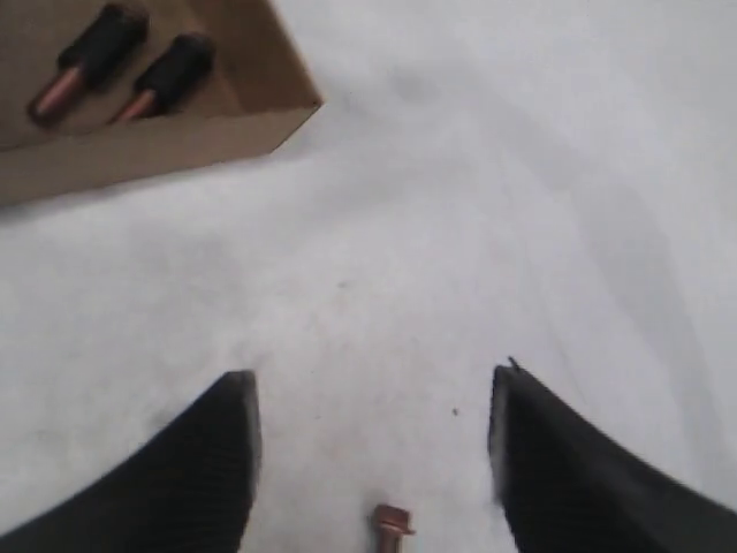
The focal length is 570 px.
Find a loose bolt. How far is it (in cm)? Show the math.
Location: (390, 524)
Edges: (372, 528), (410, 528)
Size in the image = 410 − 372 = 38 px
Actual size ≈ 1.7 cm
Depth = focal length × actual size / size in the image = 570 × 1.7 / 38 = 25.5 cm
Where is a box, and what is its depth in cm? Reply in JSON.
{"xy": [150, 144], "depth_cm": 21.8}
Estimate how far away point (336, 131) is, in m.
0.338
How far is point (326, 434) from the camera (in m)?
0.257
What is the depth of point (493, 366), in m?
0.341
